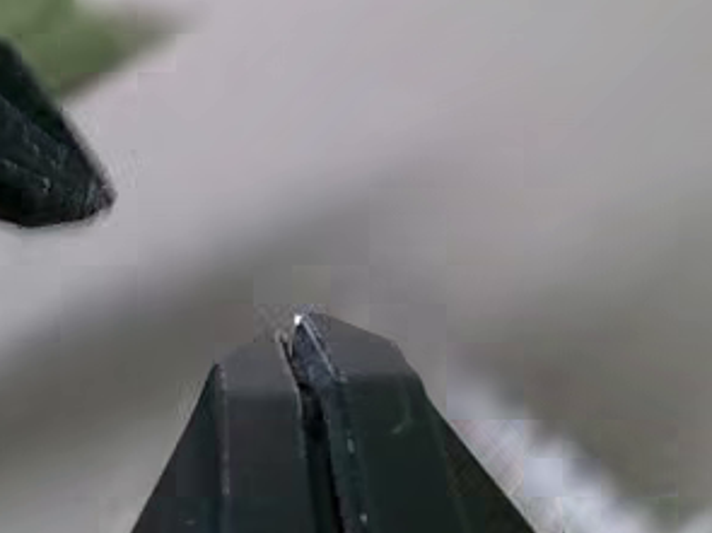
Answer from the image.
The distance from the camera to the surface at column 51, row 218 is 15 cm.
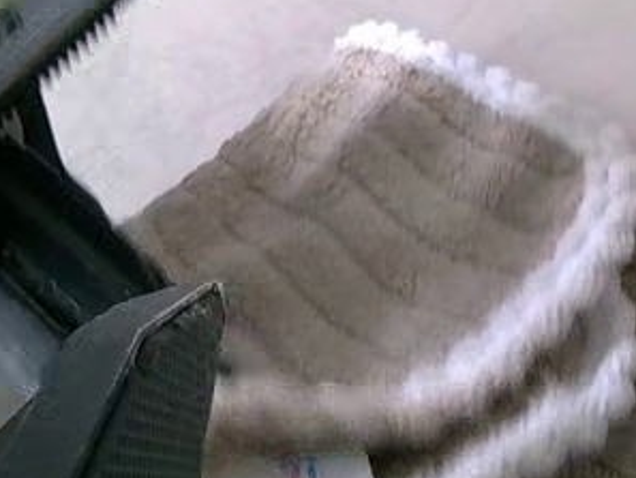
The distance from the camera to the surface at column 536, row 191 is 19 cm.
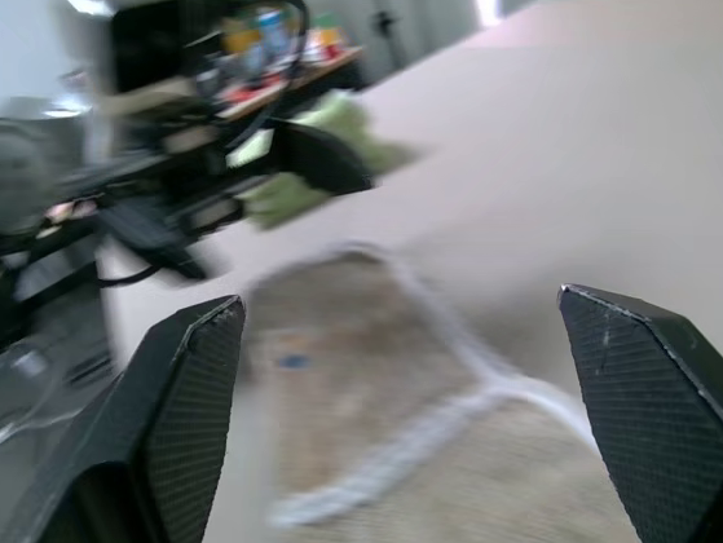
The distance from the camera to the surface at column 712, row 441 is 6 cm.
